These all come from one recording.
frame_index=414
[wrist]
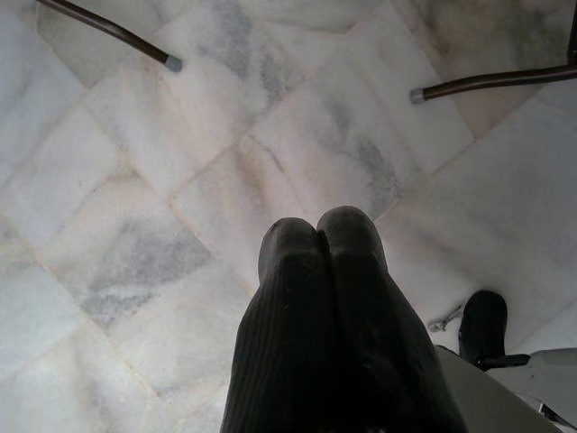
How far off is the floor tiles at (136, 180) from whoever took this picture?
27.4 in

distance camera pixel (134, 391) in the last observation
26.4 in

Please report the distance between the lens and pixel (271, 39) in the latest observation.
27.7 in

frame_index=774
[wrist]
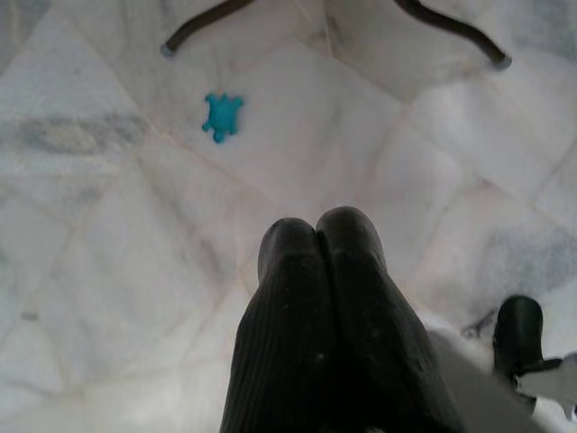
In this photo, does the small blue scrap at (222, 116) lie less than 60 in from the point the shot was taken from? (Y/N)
Y

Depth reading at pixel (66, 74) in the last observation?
28.5 in

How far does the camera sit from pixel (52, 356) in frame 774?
27.0 in

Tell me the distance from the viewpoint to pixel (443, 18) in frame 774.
21.5 in

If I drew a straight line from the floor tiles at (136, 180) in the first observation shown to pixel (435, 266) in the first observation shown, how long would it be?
22.5 in

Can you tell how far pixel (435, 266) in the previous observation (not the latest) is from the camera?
25.5 in

